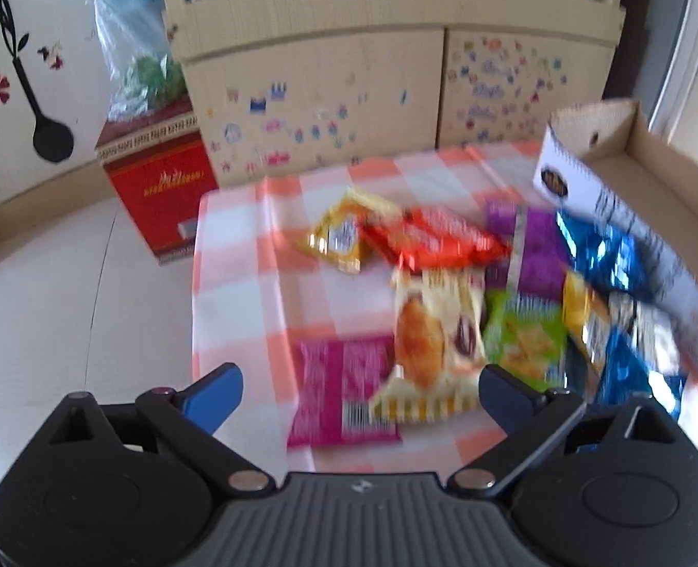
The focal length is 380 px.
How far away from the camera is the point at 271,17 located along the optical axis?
0.286m

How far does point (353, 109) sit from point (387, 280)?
0.199m

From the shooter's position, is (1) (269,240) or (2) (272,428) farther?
(1) (269,240)

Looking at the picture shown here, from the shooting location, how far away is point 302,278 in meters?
0.316

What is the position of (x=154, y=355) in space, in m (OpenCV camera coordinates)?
(-0.338, 0.127, 0.602)

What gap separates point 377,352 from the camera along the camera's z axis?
0.249 m

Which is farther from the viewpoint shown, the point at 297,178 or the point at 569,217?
the point at 297,178

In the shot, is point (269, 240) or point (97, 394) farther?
point (97, 394)

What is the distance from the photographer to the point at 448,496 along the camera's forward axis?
5.6 cm

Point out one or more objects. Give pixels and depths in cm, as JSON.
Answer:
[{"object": "croissant packet", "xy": [433, 338], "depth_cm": 22.2}, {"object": "cream cabinet", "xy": [315, 86], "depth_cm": 35.3}, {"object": "red box", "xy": [160, 189], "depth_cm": 58.8}, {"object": "orange-checked tablecloth", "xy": [243, 261], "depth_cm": 33.4}, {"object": "pink packet", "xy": [341, 395], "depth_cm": 23.5}]

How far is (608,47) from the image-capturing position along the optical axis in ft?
1.138

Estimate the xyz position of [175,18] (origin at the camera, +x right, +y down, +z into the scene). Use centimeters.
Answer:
(-16.0, -23.8, 26.1)

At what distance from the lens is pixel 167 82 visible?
0.498m

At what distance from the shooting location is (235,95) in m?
0.341

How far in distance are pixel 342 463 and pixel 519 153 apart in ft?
1.333

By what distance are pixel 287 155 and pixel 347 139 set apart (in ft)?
0.228

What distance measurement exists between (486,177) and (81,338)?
761mm

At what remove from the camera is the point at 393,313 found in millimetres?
292
